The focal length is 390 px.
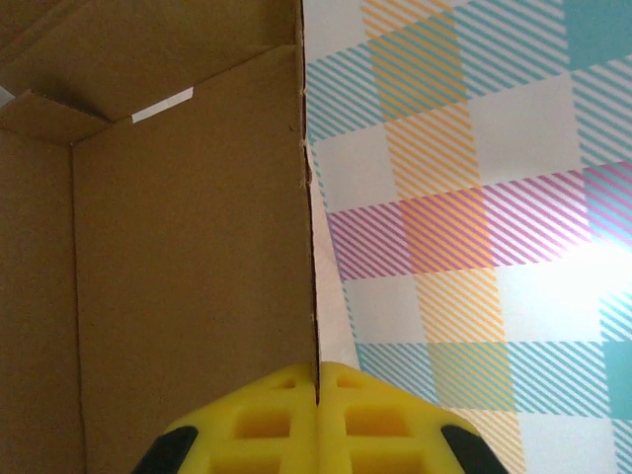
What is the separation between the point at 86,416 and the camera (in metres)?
0.168

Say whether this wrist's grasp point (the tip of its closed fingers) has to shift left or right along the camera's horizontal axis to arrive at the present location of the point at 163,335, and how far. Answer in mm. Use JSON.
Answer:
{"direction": "left", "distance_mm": 59}

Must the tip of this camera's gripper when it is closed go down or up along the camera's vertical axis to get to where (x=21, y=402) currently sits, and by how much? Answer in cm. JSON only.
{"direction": "down", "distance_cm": 3.1}

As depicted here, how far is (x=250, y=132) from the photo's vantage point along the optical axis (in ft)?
0.446

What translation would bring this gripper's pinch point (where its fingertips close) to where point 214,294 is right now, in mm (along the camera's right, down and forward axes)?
(-36, -15, 46)

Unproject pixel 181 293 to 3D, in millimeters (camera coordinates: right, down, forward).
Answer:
(-49, 21, 146)

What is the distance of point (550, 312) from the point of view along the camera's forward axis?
0.399 metres

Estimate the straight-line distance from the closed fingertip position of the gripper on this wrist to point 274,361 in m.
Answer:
0.032

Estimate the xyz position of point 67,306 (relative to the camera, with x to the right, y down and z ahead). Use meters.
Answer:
(-0.109, 0.031, 0.172)

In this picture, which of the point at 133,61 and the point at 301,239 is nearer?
the point at 301,239

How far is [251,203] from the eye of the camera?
13.3 cm

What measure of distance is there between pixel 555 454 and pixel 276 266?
481mm

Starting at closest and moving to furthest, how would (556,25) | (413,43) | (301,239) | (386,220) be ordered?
1. (301,239)
2. (556,25)
3. (413,43)
4. (386,220)

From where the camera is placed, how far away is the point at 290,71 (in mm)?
128

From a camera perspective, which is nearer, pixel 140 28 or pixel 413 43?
pixel 140 28

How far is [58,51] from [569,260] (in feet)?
1.419

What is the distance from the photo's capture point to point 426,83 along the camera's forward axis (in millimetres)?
397

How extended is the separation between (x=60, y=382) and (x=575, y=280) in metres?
0.430

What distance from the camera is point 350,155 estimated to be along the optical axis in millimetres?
450

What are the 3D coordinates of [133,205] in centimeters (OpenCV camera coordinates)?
(-7.4, -1.4, 16.2)

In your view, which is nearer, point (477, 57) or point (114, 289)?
point (114, 289)

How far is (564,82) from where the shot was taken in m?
0.347

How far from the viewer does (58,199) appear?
17.6 centimetres

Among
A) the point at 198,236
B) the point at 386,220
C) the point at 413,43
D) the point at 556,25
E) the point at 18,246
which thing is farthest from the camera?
the point at 386,220

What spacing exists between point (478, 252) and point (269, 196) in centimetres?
34.6

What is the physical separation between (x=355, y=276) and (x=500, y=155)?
0.694ft

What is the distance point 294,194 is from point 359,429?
0.239ft
